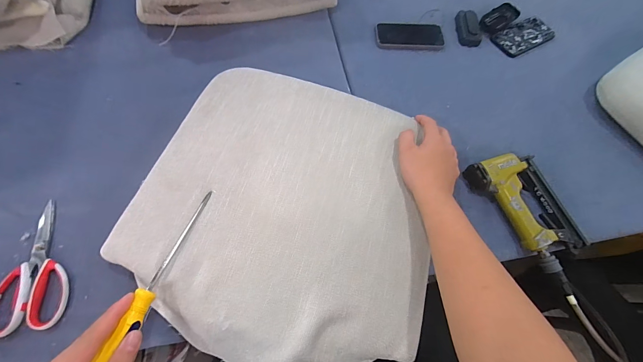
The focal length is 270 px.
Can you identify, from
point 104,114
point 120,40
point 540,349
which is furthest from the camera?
point 120,40

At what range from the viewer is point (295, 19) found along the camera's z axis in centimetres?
68.7

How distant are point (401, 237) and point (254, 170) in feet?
0.80

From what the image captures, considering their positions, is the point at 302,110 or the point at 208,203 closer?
the point at 208,203

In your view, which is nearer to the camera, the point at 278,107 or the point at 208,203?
the point at 208,203

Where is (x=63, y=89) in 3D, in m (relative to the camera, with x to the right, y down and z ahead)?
(-0.516, -0.183, 0.543)

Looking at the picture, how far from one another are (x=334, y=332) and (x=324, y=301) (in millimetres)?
38

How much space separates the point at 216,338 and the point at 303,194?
213 millimetres

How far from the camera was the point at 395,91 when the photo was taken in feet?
1.99

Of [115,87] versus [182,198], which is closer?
[182,198]

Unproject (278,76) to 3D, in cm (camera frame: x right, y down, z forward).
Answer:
(-8.0, -19.3, 50.2)

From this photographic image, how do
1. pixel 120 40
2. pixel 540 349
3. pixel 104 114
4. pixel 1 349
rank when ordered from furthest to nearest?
pixel 120 40 → pixel 104 114 → pixel 1 349 → pixel 540 349

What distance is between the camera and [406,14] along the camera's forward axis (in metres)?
0.73

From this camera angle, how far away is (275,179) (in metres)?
0.41

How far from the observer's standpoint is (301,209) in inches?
15.67

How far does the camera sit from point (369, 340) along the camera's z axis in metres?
0.35

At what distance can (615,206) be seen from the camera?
53.1cm

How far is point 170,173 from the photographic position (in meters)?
0.41

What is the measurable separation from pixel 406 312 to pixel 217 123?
40.8 centimetres

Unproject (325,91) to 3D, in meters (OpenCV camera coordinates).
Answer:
(0.007, -0.163, 0.495)

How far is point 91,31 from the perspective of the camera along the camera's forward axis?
61.8cm

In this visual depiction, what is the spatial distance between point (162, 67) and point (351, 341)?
0.64 metres

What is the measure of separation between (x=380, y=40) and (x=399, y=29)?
2.36 inches
